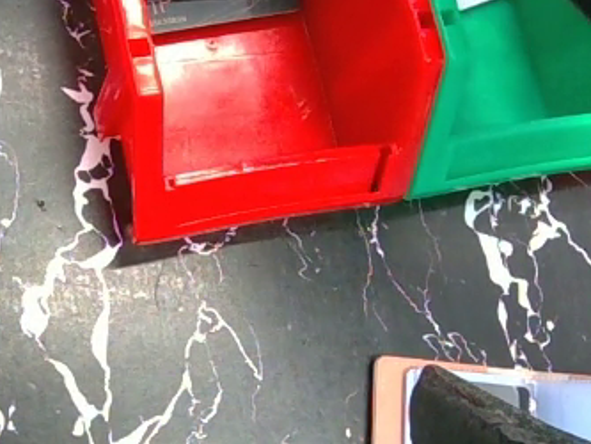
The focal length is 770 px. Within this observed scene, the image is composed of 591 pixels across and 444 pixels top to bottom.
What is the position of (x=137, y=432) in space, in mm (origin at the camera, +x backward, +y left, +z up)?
(-299, 64, -85)

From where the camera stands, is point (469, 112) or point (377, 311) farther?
point (469, 112)

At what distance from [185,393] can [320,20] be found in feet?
0.577

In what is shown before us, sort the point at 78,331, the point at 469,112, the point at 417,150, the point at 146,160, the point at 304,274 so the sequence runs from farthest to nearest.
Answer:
1. the point at 469,112
2. the point at 304,274
3. the point at 417,150
4. the point at 78,331
5. the point at 146,160

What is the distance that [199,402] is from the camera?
0.312 meters

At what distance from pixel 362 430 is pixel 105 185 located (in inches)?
6.07

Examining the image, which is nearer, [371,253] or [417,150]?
[417,150]

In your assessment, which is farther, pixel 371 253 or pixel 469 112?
pixel 469 112

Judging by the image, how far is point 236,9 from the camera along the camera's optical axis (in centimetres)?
35.4

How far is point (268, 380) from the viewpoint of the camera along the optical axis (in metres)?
0.327

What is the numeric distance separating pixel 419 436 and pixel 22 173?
0.219 metres

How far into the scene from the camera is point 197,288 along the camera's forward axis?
1.063 feet

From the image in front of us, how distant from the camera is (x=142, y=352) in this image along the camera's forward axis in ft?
1.011

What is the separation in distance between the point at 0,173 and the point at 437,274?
20.3 centimetres

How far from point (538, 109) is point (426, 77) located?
132mm

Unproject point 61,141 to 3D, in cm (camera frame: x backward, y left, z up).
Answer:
(-31.7, 9.9, 3.4)

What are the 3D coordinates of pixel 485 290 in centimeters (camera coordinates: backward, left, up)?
(-37.9, -8.9, -3.3)

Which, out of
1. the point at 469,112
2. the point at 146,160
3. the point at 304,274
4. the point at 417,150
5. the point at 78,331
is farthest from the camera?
the point at 469,112

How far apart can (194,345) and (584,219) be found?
0.216 meters

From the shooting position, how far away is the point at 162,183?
28.1 centimetres

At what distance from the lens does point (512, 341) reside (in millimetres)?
378

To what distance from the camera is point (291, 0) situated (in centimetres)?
36.6

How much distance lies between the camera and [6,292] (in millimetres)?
293
